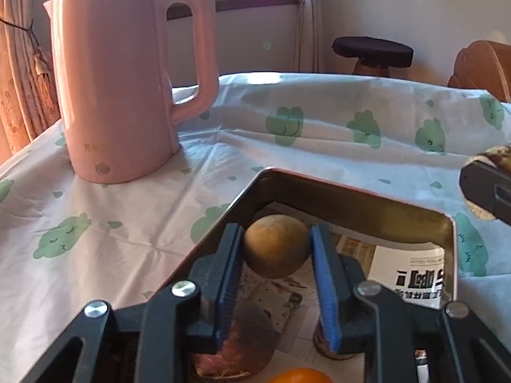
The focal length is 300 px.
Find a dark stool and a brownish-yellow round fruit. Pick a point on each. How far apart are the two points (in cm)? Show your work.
Dark stool: at (375, 54), depth ≈ 180.9 cm
Brownish-yellow round fruit: at (275, 250), depth ≈ 10.4 cm
Difference across the image ≈ 98.3 cm
Depth difference = 180.9 - 10.4 = 170.5 cm
Total distance = sqrt(difference across the image^2 + depth difference^2) = sqrt(98.3^2 + 170.5^2) = 196.8 cm
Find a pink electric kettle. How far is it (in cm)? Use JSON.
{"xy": [120, 113], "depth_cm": 26.0}
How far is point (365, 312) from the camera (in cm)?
7.2
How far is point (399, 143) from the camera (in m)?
0.330
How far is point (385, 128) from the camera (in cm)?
34.9
